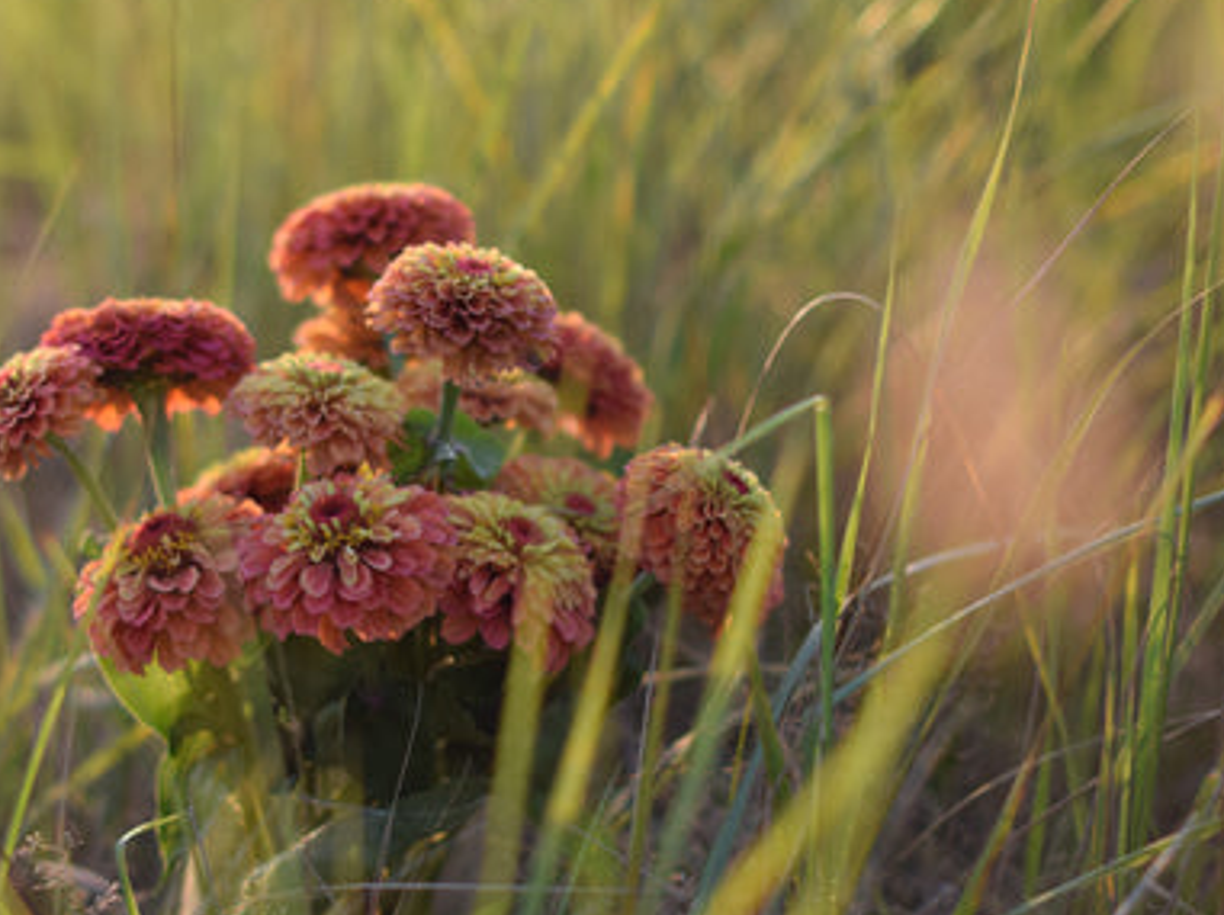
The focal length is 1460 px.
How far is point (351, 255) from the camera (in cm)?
45.2
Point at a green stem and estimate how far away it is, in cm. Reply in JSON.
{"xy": [159, 447], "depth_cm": 44.8}
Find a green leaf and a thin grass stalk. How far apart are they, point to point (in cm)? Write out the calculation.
Green leaf: pixel (149, 695), depth ≈ 42.1 cm
Thin grass stalk: pixel (962, 280), depth ≈ 41.2 cm
Difference in the image plane ≈ 26.0 cm
Depth difference = 42.1 − 41.2 = 0.9 cm
Distance = √(difference in the image plane² + depth difference²) = √(26.0² + 0.9²) = 26.0 cm
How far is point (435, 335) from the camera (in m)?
0.39
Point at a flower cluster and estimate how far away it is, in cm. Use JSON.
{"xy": [374, 454], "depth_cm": 40.2}
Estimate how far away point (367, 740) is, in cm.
41.4
